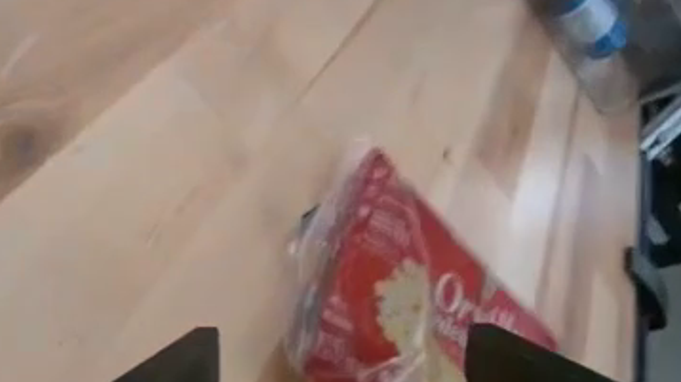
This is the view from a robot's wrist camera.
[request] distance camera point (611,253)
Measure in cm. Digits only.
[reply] 44.0
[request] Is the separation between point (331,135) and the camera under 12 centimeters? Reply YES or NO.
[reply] NO
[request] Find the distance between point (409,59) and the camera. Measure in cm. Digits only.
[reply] 33.1
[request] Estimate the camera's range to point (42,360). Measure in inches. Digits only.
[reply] 5.5
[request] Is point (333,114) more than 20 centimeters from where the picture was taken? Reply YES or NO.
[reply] YES
